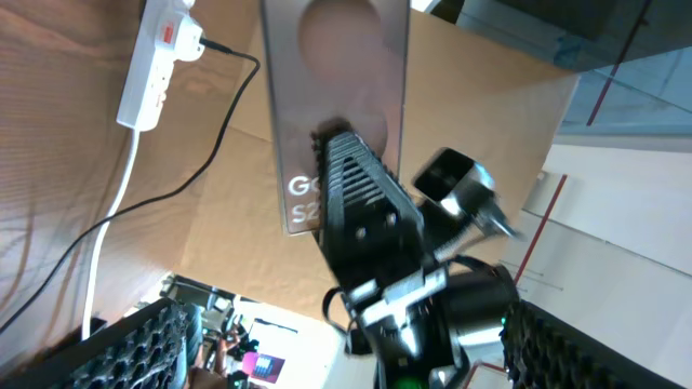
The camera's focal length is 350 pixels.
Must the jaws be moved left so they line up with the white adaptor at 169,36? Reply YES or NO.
YES
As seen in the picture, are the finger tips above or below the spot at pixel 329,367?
above
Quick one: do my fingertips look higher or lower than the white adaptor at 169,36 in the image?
lower
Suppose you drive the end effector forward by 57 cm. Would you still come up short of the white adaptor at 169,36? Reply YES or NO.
NO
